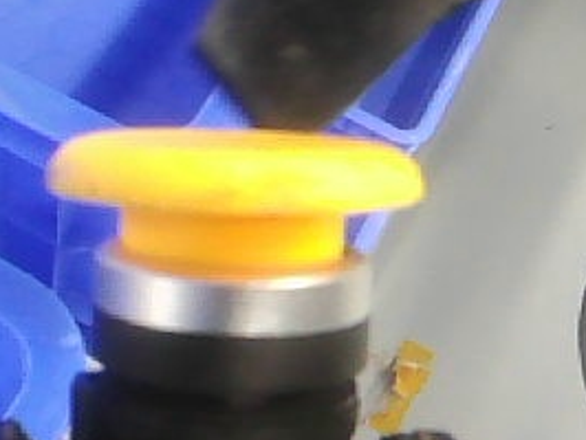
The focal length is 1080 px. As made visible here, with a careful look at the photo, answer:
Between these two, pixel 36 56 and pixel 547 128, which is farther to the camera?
pixel 547 128

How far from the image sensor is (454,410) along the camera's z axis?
4.442ft

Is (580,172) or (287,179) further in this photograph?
(580,172)

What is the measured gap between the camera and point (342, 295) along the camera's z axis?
10.8cm

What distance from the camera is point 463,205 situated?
1513 mm

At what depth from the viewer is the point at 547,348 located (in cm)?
142.0

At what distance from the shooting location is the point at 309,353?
106 millimetres

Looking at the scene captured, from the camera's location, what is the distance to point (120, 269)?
4.07 inches

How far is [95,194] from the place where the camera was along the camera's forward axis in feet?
0.328

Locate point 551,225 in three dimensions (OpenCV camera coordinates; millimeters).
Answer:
(353, 8, 1520)

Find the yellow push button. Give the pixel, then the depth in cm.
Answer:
(234, 183), 9.0 cm

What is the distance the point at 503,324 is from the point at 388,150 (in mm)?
1353

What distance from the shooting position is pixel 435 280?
1.446m

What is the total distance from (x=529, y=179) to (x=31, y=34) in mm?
1137

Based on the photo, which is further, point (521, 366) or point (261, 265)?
point (521, 366)

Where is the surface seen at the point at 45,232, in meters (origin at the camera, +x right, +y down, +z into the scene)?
(-0.085, 0.004, 0.364)

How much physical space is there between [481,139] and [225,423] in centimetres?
150.1

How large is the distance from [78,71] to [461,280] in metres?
1.007
